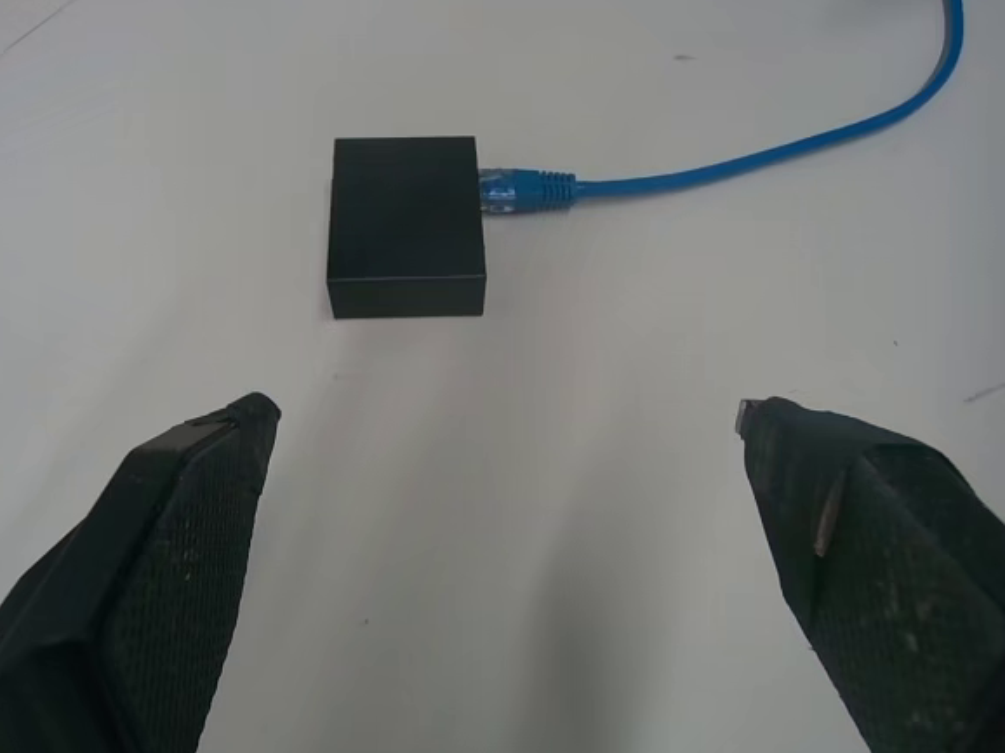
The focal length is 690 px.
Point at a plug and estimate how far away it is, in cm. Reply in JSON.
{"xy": [524, 192], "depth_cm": 21.4}
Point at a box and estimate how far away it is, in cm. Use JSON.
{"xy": [409, 223], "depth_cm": 19.8}
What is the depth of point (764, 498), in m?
0.09
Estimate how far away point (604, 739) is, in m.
0.15
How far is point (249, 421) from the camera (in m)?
0.09
